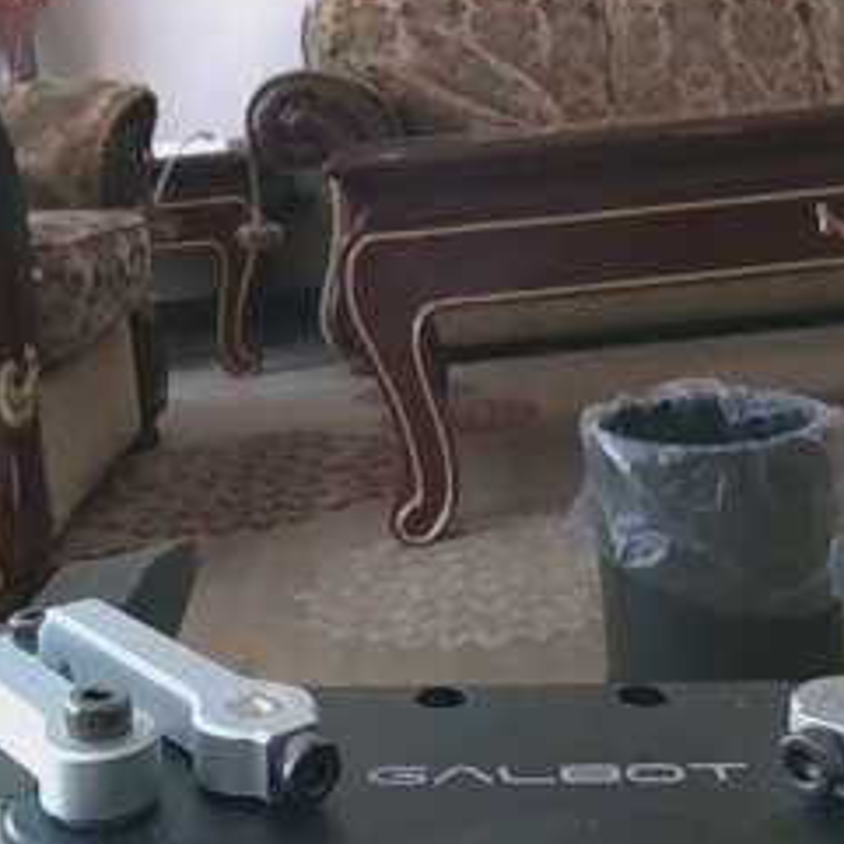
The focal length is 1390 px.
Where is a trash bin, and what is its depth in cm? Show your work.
Position in the image: (719, 492)
Endpoints: (597, 532), (831, 532)
Apparent size = 831 - 597 = 234 px
True size ≈ 19.5 cm
Depth = focal length · true size / apparent size = 1390 · 19.5 / 234 = 115.8 cm
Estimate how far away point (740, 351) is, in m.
2.811
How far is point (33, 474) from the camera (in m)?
1.687
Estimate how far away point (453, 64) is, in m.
3.065
